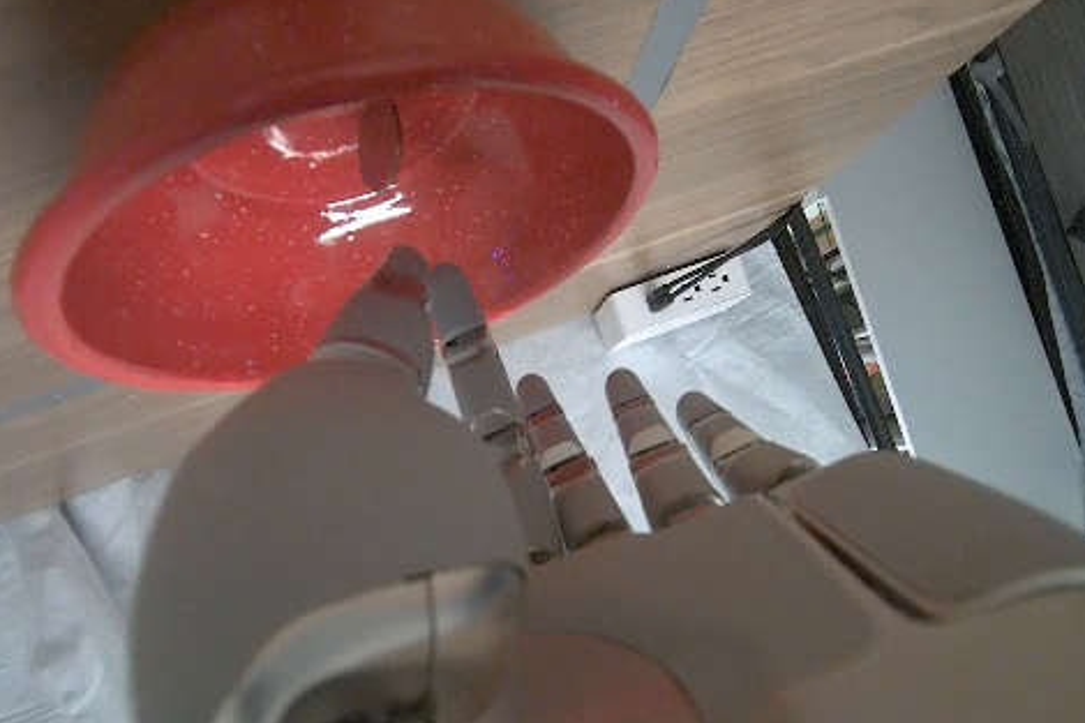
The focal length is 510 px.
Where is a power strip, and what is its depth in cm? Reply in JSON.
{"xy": [631, 324], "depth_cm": 51.9}
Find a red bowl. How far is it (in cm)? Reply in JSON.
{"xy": [211, 197], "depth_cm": 16.8}
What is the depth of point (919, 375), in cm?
155.4
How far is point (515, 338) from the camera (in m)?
0.569
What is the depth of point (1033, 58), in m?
1.418
